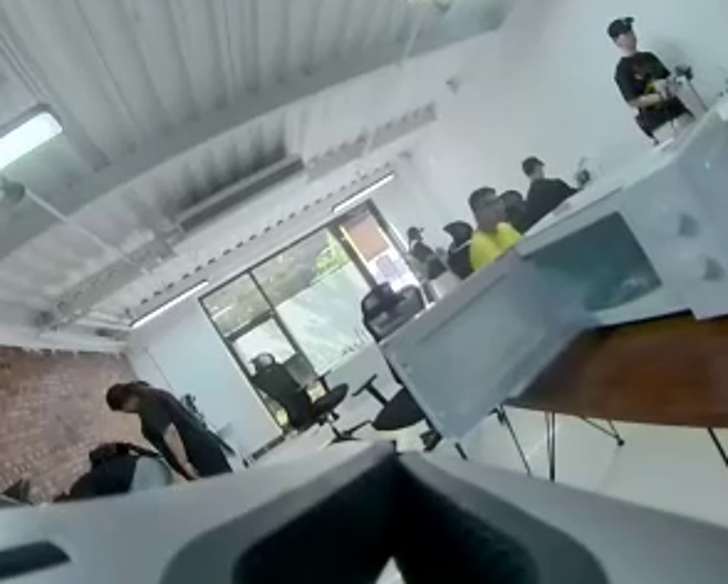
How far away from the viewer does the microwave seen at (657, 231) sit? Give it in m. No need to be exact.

0.44 m

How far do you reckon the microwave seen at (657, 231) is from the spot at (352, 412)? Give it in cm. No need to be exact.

371 cm

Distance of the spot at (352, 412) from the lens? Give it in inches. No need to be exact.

152 in

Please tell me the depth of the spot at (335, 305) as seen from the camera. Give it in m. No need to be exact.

4.49 m

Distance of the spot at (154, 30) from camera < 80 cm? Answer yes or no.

no

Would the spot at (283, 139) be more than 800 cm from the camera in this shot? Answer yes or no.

no

